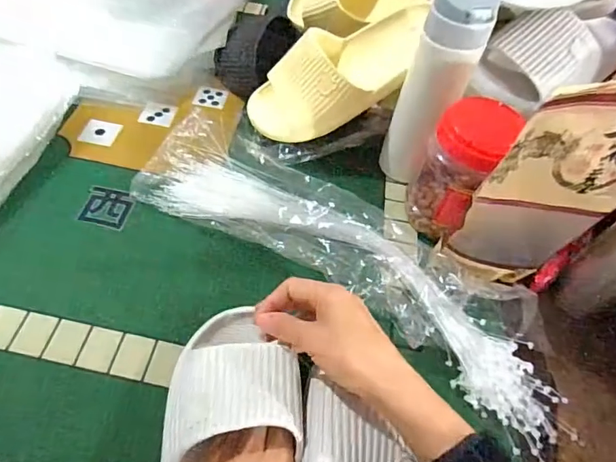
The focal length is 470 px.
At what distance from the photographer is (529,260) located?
0.48 metres

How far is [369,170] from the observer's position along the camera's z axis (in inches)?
23.87

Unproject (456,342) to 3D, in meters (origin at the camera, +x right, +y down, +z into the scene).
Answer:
(0.131, 0.098, 0.435)

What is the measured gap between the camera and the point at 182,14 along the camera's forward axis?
69.1 cm

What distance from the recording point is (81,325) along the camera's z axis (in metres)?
0.42

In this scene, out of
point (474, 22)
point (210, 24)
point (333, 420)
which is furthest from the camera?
point (210, 24)

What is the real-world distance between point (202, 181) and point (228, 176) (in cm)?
3.1

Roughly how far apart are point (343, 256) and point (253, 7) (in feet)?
1.86

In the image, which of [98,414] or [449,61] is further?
[449,61]

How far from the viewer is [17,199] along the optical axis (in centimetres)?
47.6

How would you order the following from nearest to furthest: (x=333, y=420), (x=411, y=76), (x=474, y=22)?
(x=333, y=420)
(x=474, y=22)
(x=411, y=76)

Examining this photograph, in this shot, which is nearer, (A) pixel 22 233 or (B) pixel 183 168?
(A) pixel 22 233

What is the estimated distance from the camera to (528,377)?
0.42 m

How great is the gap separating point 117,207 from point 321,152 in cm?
25.6

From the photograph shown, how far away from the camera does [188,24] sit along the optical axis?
27.32 inches

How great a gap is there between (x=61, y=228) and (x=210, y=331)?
0.688 feet

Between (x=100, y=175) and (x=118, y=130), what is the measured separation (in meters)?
0.09

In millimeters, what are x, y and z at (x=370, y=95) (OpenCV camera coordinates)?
(70, -156, 543)

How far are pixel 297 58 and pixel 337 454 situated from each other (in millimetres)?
417

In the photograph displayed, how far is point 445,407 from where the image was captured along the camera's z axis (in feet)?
1.02

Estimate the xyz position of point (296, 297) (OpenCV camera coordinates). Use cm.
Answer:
(-1.1, 5.4, 38.7)

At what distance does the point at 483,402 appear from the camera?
413mm
